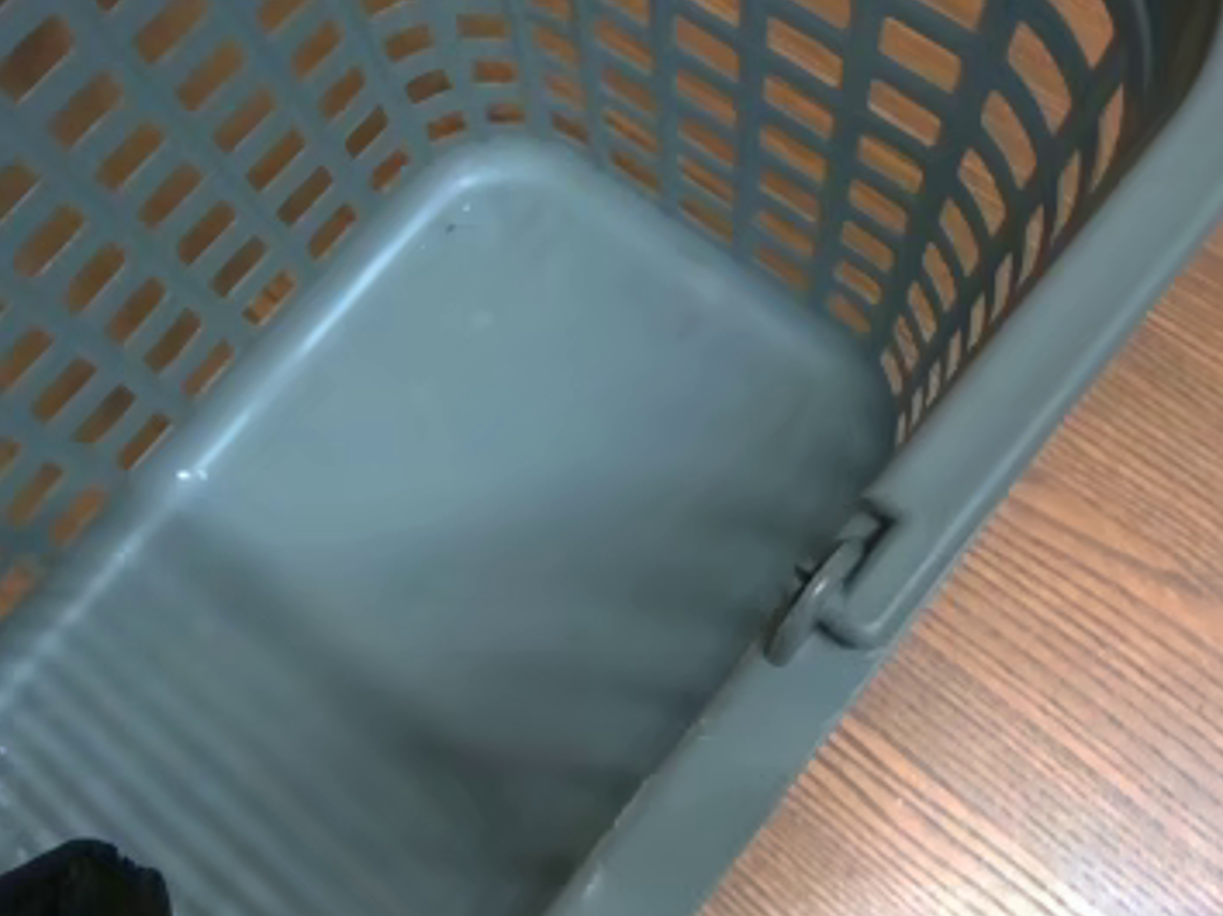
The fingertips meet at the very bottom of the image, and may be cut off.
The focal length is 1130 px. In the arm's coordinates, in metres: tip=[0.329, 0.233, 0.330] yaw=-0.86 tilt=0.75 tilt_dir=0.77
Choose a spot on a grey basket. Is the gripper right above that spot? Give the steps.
Grey basket: at (350, 323)
Going straight down, the gripper lands at: (699, 887)
Error right in the picture ≈ -0.150 m
Error up in the picture ≈ 0.207 m
Picture right, in the arm's axes = (cos(yaw), sin(yaw)) = (cos(-0.86), sin(-0.86)) = (0.652, -0.758)
Picture up, in the arm's axes = (-sin(yaw), cos(yaw)) = (0.758, 0.652)
Move = error right × picture right + error up × picture up = -0.150 × (0.652, -0.758) + 0.207 × (0.758, 0.652) = (0.059, 0.249) m
Target = tip + move = (0.329, 0.233) + (0.059, 0.249) = (0.388, 0.482) m
Length of the move = √(0.059² + 0.249²) = 0.256 m
Lined up (within 0.02 m)? 0.256 ≥ 0.02, so no
